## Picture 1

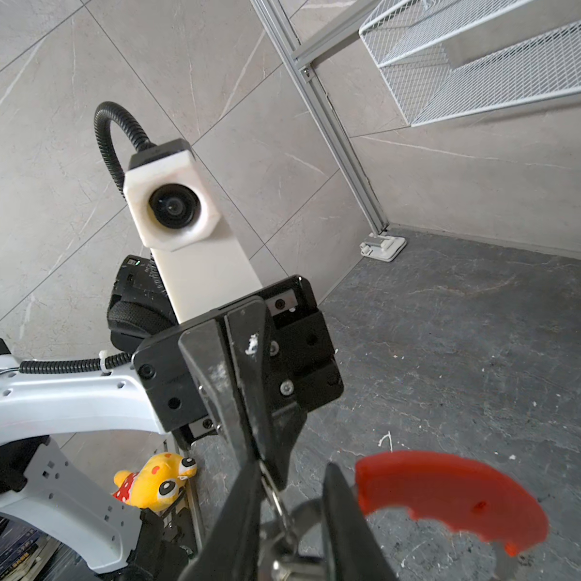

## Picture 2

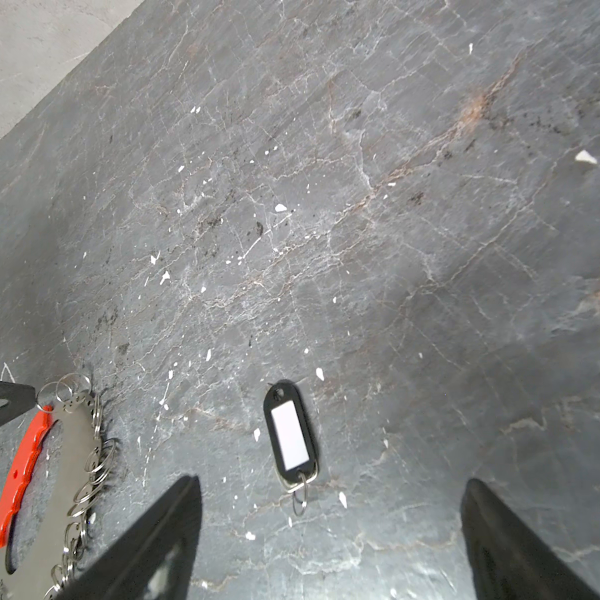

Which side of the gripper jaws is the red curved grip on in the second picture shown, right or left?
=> left
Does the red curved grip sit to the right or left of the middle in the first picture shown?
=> right
